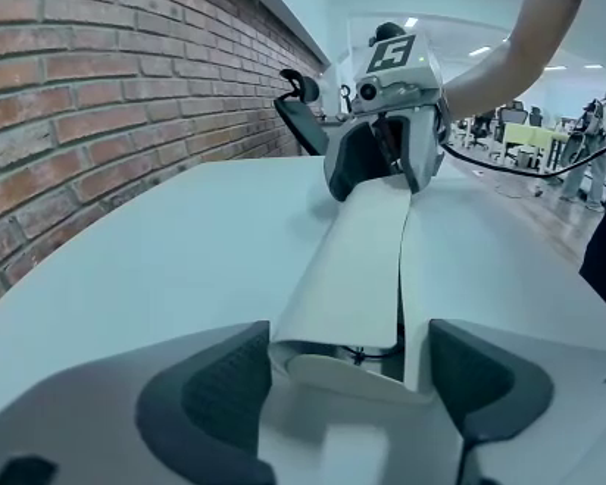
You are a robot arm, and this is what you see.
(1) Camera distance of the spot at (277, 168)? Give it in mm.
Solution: 463
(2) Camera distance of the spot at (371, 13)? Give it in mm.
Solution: 1798
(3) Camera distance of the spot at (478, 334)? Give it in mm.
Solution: 58
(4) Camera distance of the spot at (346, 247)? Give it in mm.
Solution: 126
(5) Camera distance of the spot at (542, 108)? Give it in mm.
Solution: 1931
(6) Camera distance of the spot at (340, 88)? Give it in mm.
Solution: 2401
